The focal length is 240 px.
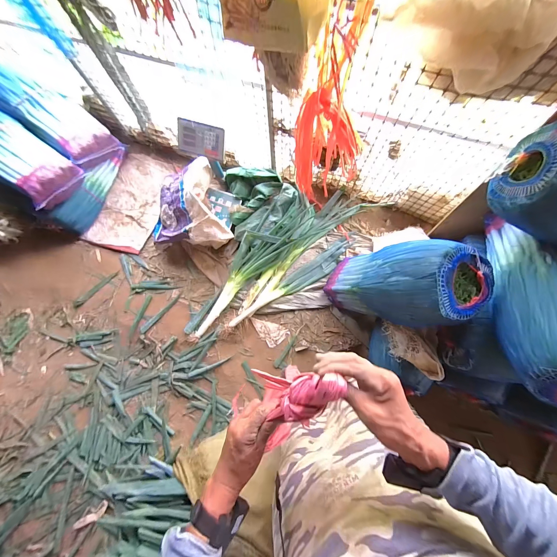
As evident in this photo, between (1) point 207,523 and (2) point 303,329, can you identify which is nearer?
(1) point 207,523

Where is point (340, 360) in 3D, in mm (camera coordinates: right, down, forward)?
(86, 114, 338)

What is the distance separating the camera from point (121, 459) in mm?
1160

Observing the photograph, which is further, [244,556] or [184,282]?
[184,282]

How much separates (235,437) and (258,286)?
94.2cm

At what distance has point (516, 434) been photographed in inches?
39.76

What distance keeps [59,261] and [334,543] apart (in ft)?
5.645

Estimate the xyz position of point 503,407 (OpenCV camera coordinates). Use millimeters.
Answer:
(913, 523, 991)

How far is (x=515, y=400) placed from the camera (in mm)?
944

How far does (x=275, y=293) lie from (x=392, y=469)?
98.7cm

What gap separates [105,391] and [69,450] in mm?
292

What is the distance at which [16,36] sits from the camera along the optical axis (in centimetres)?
112.2

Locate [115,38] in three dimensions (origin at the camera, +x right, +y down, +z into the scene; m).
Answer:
(-0.617, -0.912, 0.925)

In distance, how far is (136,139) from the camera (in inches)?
56.35

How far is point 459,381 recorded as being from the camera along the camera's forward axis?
1.085 meters

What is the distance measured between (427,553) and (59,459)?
5.359 ft

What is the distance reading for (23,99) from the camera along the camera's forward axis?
114.1 centimetres

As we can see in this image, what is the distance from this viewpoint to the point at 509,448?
1030mm

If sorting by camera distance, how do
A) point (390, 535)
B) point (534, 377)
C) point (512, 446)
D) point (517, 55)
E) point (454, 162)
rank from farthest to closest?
1. point (512, 446)
2. point (454, 162)
3. point (534, 377)
4. point (517, 55)
5. point (390, 535)

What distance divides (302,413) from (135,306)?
1.271 meters

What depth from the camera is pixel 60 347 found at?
1336 mm

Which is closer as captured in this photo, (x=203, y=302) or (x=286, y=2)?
(x=286, y=2)

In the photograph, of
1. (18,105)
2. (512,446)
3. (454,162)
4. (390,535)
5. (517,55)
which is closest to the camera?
(390,535)
